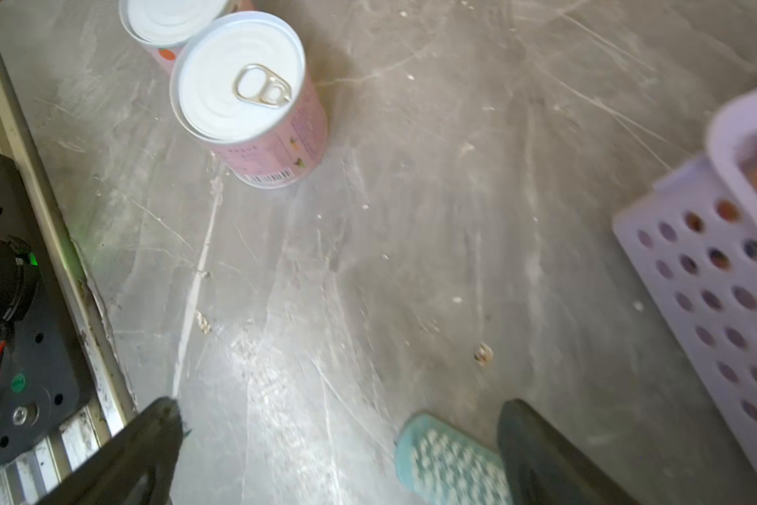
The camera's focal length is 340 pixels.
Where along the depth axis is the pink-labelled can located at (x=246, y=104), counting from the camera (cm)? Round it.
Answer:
18cm
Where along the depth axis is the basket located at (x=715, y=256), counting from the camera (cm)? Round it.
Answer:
13cm
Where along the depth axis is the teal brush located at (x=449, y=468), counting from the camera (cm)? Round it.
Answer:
17cm
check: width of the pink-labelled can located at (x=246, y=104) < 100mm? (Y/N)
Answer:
Y
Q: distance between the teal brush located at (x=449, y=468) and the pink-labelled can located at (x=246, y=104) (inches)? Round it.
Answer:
8in
